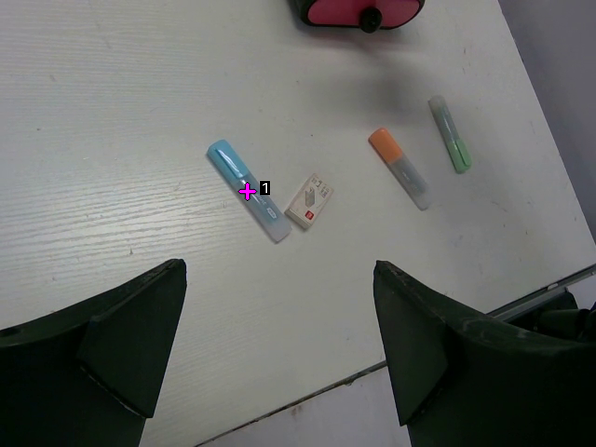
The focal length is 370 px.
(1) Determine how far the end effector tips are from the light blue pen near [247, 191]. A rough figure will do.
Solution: 228 millimeters
